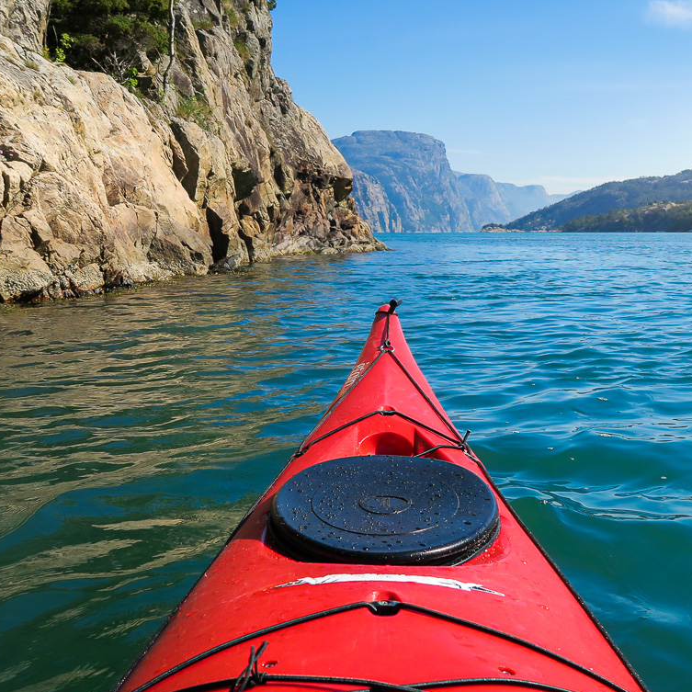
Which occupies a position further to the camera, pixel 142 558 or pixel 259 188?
pixel 259 188

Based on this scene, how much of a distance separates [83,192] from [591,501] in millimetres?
11779

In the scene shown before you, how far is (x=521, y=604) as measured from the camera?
75.3 inches

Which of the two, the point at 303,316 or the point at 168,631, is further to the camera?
the point at 303,316

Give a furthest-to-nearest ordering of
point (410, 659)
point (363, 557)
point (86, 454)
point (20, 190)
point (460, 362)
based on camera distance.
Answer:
point (20, 190) → point (460, 362) → point (86, 454) → point (363, 557) → point (410, 659)

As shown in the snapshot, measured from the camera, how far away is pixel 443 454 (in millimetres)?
3338

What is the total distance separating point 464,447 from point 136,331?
22.4 feet

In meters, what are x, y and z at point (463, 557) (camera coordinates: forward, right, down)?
(2.09, 0.42, 0.75)

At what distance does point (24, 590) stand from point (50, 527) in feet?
1.96

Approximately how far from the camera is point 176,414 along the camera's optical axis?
551cm

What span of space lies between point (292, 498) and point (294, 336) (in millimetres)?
6939

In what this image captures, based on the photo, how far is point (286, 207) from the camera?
30878 mm

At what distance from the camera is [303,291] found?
15230 mm

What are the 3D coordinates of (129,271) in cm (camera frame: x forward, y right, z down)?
(1408, -507, -177)

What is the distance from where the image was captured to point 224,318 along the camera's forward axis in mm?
10461

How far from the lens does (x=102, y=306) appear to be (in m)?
11.3

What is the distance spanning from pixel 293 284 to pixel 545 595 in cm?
1528

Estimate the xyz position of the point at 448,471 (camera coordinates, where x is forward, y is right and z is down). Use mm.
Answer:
(2610, 461, 562)

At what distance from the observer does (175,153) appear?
18598mm

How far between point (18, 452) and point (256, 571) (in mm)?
3317

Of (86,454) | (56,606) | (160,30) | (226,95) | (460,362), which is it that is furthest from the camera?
(226,95)

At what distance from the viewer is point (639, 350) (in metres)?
7.70

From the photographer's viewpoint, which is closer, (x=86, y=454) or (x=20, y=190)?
(x=86, y=454)
